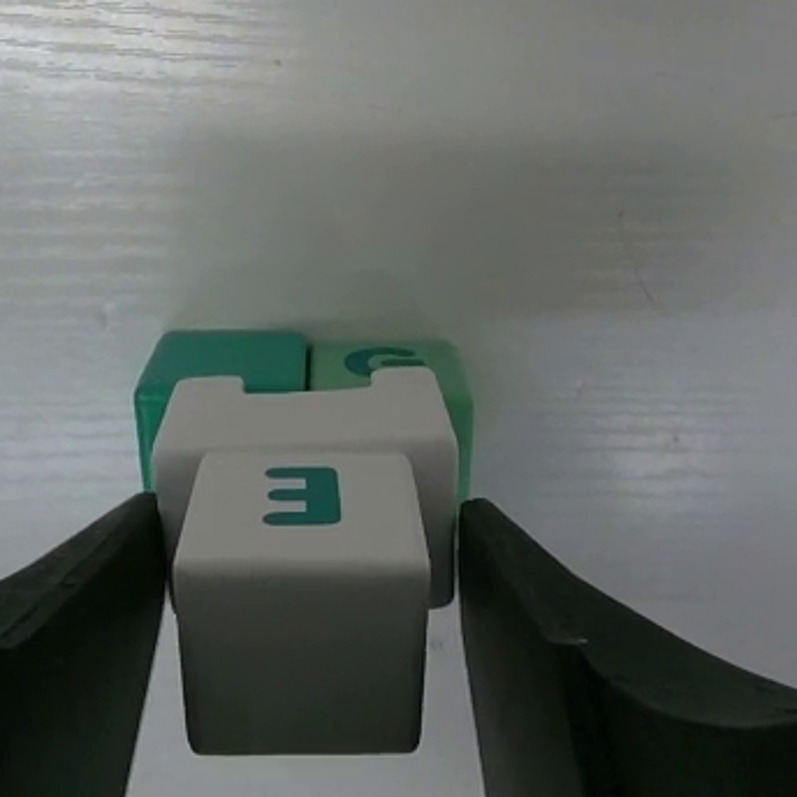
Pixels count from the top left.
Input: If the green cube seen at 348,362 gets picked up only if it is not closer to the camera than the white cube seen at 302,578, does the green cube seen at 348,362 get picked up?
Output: Yes
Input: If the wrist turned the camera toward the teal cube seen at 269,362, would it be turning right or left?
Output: Left
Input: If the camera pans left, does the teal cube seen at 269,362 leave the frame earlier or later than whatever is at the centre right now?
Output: Later
